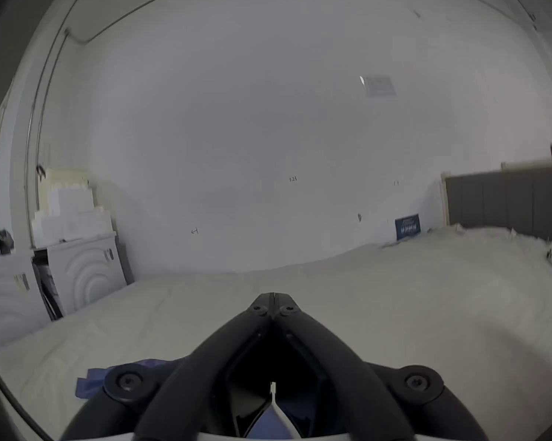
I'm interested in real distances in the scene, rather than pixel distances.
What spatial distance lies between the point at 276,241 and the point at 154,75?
1500 millimetres

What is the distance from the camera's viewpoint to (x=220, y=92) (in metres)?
1.12

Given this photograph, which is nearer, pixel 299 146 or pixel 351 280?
pixel 351 280

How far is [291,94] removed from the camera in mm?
1095

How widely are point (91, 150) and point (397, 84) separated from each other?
2.39 metres

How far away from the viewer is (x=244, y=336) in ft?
0.24

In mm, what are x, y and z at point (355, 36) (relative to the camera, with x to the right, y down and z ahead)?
(557, -1257, 994)

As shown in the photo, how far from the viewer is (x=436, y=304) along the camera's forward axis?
0.43 metres

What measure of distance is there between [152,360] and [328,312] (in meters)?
0.50

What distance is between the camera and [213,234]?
3.992ft

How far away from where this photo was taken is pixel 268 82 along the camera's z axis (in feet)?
3.60

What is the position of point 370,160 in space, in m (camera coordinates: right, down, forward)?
(0.549, -0.338, 1.103)

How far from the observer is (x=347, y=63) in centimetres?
103.6

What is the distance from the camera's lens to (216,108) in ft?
3.73

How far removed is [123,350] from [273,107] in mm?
1325

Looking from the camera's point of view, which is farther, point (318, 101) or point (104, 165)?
point (104, 165)

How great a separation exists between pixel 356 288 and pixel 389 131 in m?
0.96

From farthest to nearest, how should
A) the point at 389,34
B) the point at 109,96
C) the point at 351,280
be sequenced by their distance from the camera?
1. the point at 109,96
2. the point at 389,34
3. the point at 351,280

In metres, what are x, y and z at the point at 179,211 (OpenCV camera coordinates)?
(-0.602, -0.048, 1.224)

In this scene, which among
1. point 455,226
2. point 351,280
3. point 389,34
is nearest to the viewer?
point 351,280

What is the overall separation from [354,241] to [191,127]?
47.58 inches

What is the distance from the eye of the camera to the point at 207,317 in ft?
2.10

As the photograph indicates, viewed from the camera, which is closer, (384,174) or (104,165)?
(384,174)
